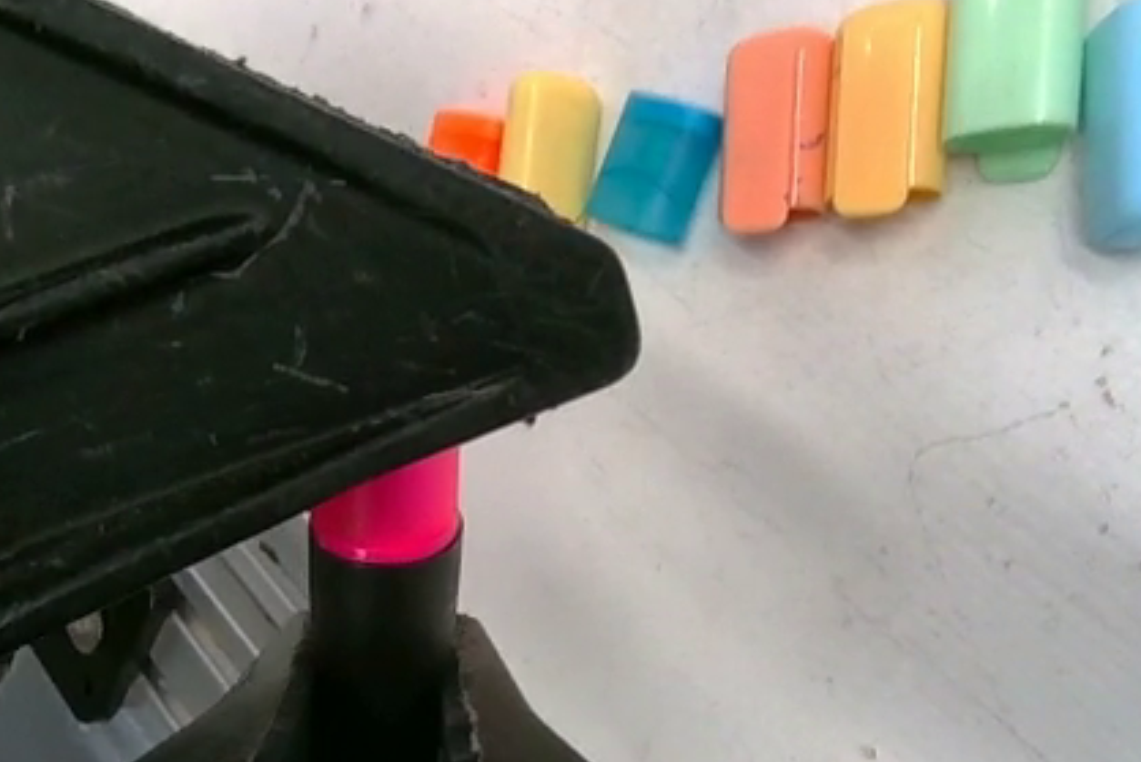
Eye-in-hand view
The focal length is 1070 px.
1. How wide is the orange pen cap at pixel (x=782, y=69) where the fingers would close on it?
I'd say 2.1cm.
